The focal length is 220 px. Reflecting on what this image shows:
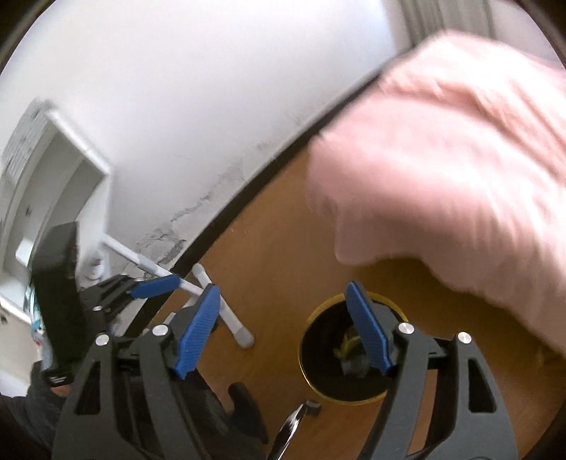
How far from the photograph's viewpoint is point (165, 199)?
851 millimetres

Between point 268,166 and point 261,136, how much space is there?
17.4cm

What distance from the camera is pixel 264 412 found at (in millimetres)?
569

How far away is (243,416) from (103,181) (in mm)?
885

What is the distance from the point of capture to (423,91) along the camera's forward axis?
420mm

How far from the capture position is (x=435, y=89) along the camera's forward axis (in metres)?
0.40

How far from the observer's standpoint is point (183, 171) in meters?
0.85

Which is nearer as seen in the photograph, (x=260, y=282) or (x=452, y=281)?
(x=452, y=281)

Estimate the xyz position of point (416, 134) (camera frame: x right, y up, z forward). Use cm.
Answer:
(28.2, 20.9, 36.8)

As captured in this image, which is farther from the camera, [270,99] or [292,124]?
[292,124]

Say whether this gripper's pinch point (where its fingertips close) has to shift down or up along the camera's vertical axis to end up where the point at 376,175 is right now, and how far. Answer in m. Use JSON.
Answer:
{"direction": "up", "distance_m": 0.136}

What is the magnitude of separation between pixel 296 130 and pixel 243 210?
0.54 m

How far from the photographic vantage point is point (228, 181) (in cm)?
103.1

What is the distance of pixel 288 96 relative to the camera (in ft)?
3.26

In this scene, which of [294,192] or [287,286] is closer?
[287,286]

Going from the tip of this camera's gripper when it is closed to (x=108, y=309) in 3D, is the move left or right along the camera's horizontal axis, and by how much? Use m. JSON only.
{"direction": "left", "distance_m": 0.172}

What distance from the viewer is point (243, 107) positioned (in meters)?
0.88

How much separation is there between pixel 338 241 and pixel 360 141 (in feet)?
0.77

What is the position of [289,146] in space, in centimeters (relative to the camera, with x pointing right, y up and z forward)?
(2.7, 48.3, 115.7)

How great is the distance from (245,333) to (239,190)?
695 millimetres

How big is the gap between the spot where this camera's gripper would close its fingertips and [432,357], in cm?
9.1

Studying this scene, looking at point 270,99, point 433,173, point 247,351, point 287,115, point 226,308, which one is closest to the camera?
point 433,173

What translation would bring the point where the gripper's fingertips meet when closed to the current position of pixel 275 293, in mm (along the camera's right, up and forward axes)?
(-35, -200, 685)

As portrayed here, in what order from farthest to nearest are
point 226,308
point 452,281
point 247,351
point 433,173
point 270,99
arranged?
point 270,99 > point 226,308 > point 247,351 > point 452,281 > point 433,173

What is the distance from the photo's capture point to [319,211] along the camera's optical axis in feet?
1.72

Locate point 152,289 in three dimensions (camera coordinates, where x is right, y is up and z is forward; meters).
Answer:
(-0.142, -0.061, 0.197)

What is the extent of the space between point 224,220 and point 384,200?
911 millimetres
